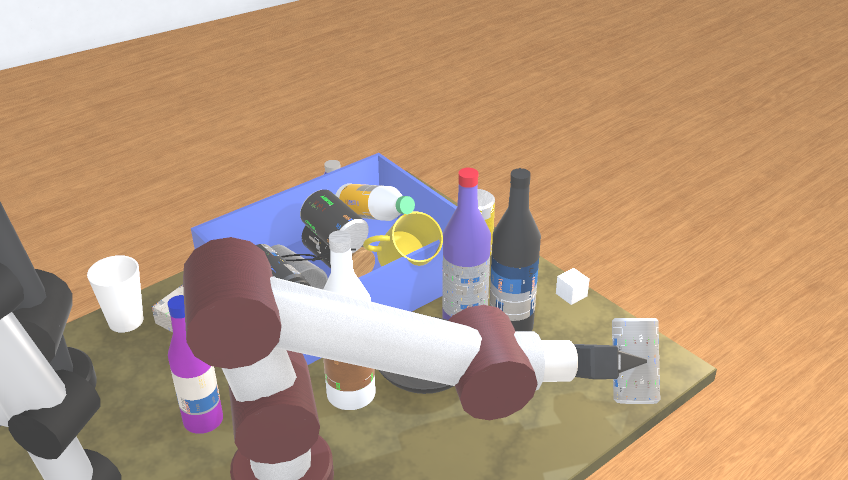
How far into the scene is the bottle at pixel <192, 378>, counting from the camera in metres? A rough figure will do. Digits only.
1.3
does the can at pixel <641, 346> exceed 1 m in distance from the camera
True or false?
true
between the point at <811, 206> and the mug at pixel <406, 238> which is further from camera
point at <811, 206>
